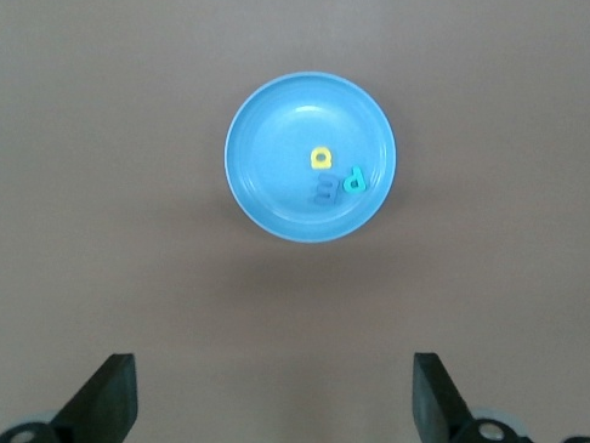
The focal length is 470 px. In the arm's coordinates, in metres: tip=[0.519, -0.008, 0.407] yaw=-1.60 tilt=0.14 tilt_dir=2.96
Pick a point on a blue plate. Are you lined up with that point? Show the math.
Blue plate: pixel (308, 151)
Going straight down, the gripper lands at: (304, 160)
Error right in the image ≈ 0.006 m
Error up in the image ≈ 0.011 m
Image right, in the arm's axes = (cos(yaw), sin(yaw)) = (cos(-1.60), sin(-1.60)) = (-0.029, -1.000)
Image up, in the arm's axes = (-sin(yaw), cos(yaw)) = (1.000, -0.029)
Move = error right * image right + error up * image up = 0.006 * (-0.029, -1.000) + 0.011 * (1.000, -0.029) = (0.011, -0.006) m
Goal = tip + move = (0.519, -0.008) + (0.011, -0.006) = (0.530, -0.014) m
Distance to move = sqrt(0.011^2 + (-0.006)^2) = 0.013 m
Lined up (within 0.02 m)? 0.013 < 0.02, so yes
